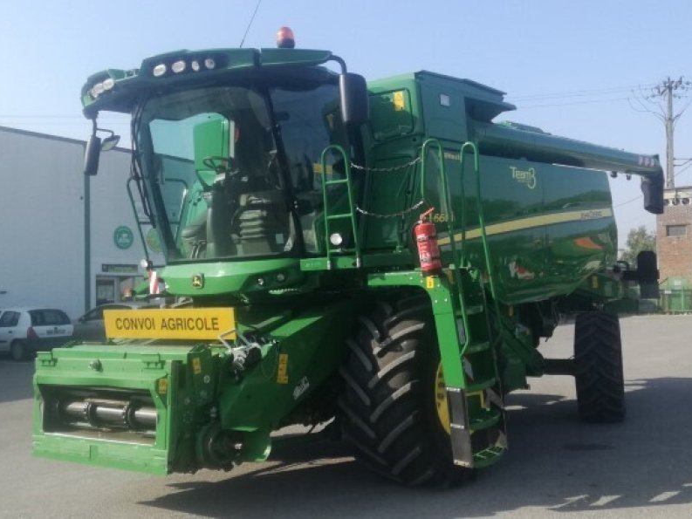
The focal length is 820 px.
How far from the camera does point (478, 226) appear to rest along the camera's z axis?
7968mm

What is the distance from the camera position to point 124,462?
5.97 meters

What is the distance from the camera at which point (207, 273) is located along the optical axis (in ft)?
23.3

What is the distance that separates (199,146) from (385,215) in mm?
1764

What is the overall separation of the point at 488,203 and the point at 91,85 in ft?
12.9

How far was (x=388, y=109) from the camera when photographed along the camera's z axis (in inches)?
298

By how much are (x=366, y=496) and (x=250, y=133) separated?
318cm

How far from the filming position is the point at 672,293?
4452 centimetres

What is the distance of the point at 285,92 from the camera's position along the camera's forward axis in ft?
22.6

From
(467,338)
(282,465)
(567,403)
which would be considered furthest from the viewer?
(567,403)

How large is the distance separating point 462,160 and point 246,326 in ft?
7.54

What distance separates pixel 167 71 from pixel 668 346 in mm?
17822

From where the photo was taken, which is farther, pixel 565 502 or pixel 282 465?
pixel 282 465

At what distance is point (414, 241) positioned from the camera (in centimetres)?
703

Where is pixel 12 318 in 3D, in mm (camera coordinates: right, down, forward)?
(-9298, 1655, 22818)

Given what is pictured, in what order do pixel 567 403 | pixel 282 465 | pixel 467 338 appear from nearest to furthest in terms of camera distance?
pixel 467 338 < pixel 282 465 < pixel 567 403

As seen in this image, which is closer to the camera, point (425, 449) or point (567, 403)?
point (425, 449)

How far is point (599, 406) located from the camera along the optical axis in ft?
32.5

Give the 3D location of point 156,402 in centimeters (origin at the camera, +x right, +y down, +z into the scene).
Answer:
(-136, 103, 588)

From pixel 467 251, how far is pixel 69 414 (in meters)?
3.76

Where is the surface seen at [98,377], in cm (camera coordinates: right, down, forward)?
(-193, 92, 637)

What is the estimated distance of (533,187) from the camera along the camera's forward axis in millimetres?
9054
